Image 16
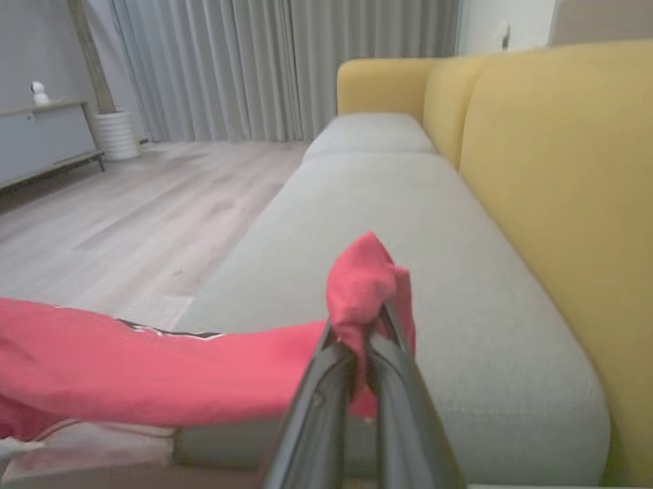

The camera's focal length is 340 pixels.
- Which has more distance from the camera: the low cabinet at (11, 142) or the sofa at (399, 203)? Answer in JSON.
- {"answer": "low cabinet"}
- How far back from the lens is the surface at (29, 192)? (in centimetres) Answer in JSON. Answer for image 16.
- {"answer_cm": 230}
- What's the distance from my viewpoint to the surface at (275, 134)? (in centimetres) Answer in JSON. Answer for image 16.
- {"answer_cm": 345}
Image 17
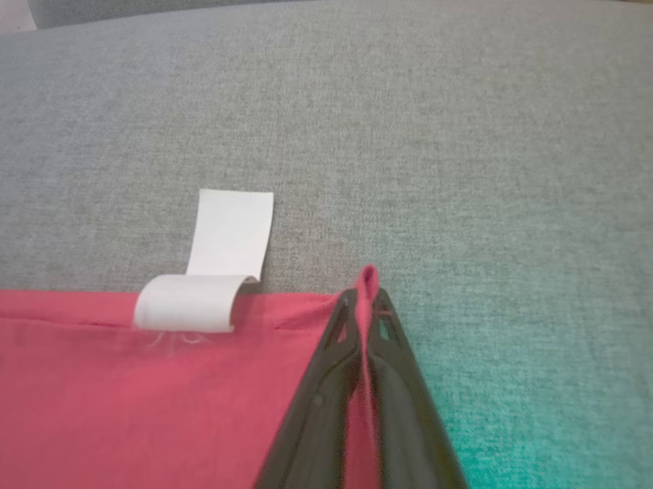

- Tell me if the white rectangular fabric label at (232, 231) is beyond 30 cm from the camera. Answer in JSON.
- {"answer": false}
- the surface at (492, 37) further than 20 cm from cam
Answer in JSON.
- {"answer": false}
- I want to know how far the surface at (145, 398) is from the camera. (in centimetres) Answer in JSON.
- {"answer_cm": 10}
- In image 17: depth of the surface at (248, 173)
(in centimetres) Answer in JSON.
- {"answer_cm": 13}
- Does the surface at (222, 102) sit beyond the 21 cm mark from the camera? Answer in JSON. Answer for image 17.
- {"answer": false}
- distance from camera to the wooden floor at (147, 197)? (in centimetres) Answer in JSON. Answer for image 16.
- {"answer_cm": 207}
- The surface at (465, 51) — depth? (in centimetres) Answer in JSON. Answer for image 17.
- {"answer_cm": 15}
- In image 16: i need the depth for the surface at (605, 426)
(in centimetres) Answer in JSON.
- {"answer_cm": 32}
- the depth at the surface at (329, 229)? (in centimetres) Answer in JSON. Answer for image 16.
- {"answer_cm": 64}
